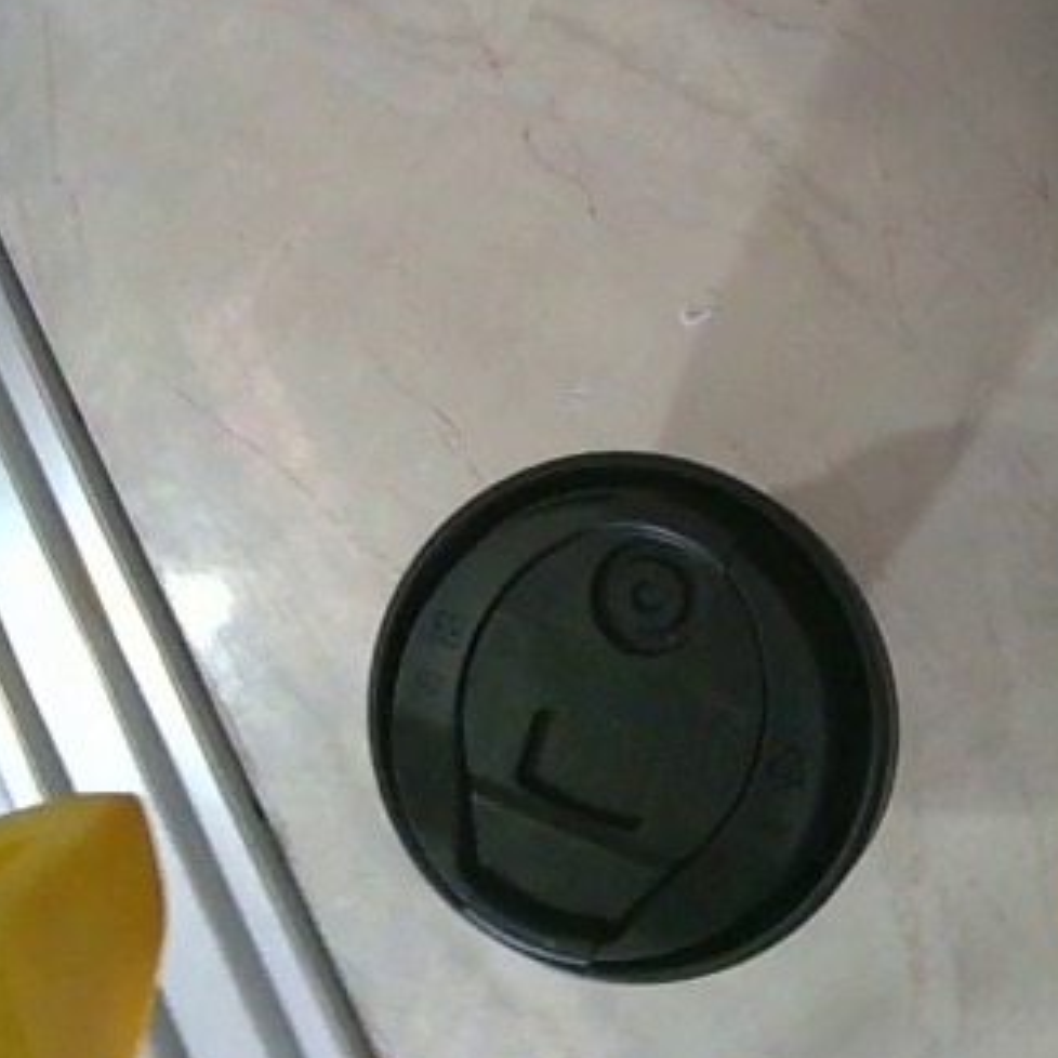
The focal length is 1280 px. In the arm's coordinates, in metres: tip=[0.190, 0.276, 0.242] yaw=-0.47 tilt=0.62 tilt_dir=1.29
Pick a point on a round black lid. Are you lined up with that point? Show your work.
Round black lid: at (631, 692)
Where the gripper would land, going straight down: (705, 704)
Offset right in the image: about -0.011 m
Offset up in the image: about 0.001 m
Image right, in the arm's axes = (cos(yaw), sin(yaw)) = (cos(-0.47), sin(-0.47)) = (0.892, -0.453)
Image up, in the arm's axes = (-sin(yaw), cos(yaw)) = (0.453, 0.892)
Move = offset right * image right + offset up * image up = -0.011 * (0.892, -0.453) + 0.001 * (0.453, 0.892) = (-0.009, 0.006) m
Goal = tip + move = (0.190, 0.276) + (-0.009, 0.006) = (0.181, 0.282) m
Distance to move = sqrt((-0.009)^2 + 0.006^2) = 0.011 m
Lined up (within 0.02 m)? 0.011 < 0.02, so yes
